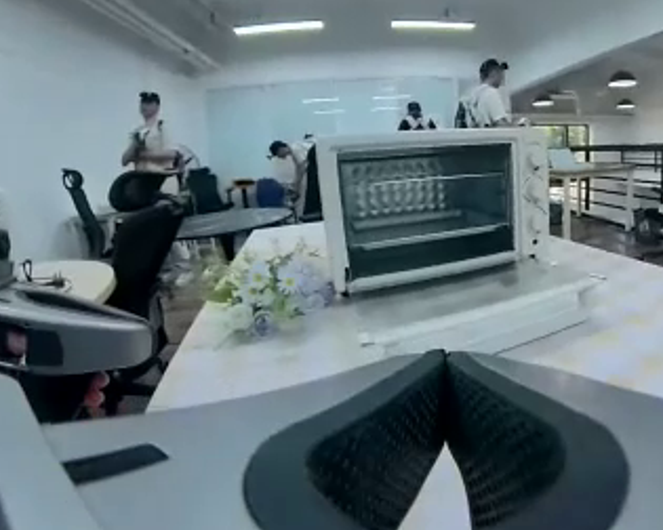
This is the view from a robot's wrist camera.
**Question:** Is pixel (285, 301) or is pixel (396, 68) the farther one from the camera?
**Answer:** pixel (396, 68)

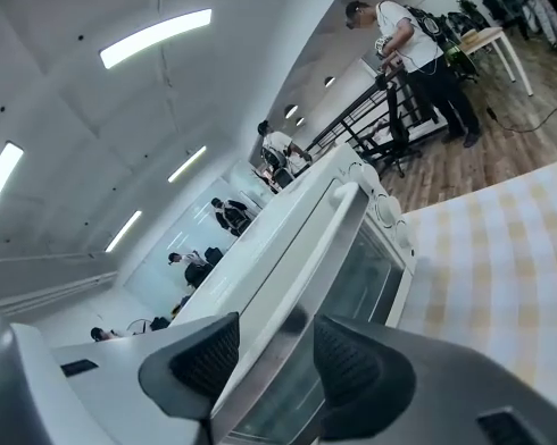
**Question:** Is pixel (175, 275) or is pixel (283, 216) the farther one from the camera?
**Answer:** pixel (175, 275)

